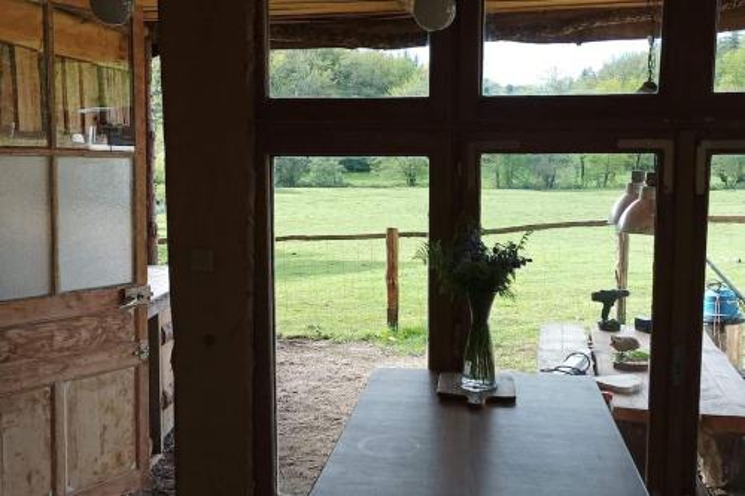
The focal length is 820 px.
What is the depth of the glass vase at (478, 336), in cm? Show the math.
Opposite edges: (478, 291), (478, 392)
Actual size ~ 33.3 cm
Size in pixels = 392 - 291 = 101 px
Depth = focal length * actual size / size in pixels = 820 * 33.3 / 101 = 270.4 cm
